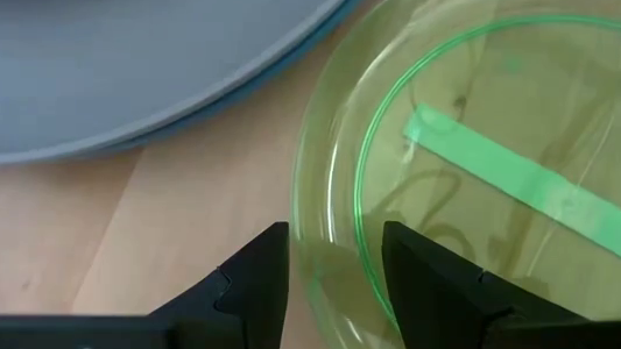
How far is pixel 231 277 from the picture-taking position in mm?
70

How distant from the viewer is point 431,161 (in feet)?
0.377

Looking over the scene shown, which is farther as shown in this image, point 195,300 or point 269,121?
point 269,121

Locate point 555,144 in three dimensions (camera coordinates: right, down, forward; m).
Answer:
(0.072, -0.009, 0.113)

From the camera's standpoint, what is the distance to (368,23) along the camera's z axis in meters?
0.126

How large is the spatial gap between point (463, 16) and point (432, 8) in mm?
10

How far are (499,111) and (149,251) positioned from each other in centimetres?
11.7

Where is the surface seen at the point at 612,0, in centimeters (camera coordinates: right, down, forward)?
(9.5, -5.5, 12.1)

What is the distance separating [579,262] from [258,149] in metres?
0.099

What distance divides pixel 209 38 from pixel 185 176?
0.044m

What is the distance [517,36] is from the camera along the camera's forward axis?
0.397ft

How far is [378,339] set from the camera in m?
0.105

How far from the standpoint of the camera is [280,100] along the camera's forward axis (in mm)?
124

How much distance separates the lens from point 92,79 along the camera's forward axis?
0.390 ft

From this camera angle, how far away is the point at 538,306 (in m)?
0.062

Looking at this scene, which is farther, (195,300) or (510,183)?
(510,183)

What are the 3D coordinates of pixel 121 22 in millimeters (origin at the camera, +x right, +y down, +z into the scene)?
(-63, -51, 124)

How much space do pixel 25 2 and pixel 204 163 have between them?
8.6cm

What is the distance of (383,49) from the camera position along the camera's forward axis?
0.124 meters

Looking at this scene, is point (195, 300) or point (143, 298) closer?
point (195, 300)

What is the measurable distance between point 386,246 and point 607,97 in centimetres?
8.1
